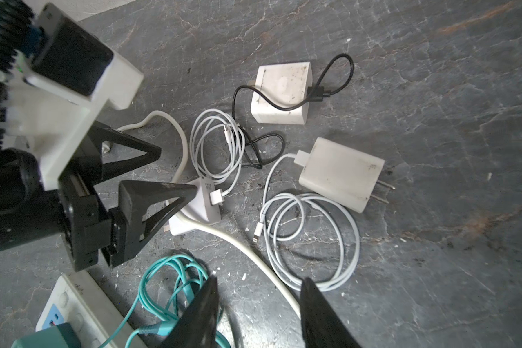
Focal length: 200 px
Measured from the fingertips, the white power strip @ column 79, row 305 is 28.5 centimetres away.
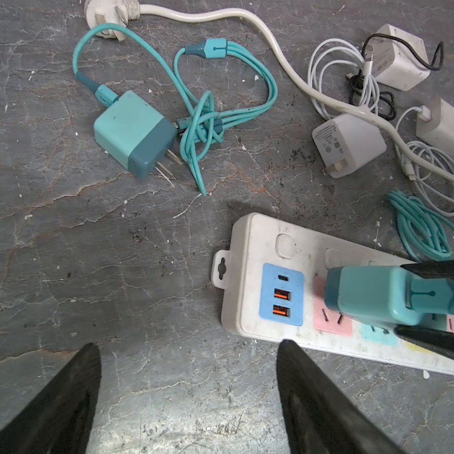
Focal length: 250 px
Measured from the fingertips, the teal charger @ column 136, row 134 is 13.4 centimetres away.
